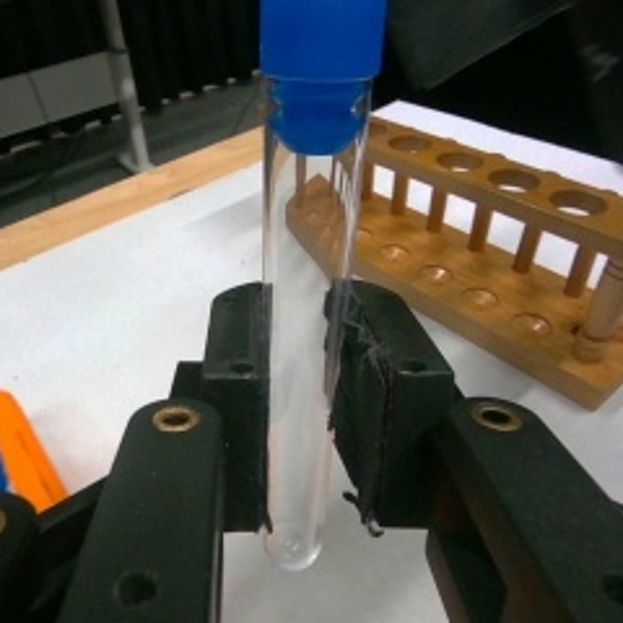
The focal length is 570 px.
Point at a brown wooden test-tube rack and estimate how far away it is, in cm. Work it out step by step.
Position in the image: (564, 328)
Edge pixels: (480, 344), (540, 173)
Span in the image = √((540 − 480)² + (344 − 173)²) = 181 px
True span ≈ 8.9 cm
Distance = focal length × true span ÷ span in the image = 570 × 8.9 ÷ 181 = 28.0 cm
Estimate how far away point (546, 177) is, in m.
0.258
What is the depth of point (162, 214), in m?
0.429
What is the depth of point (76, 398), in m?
0.290
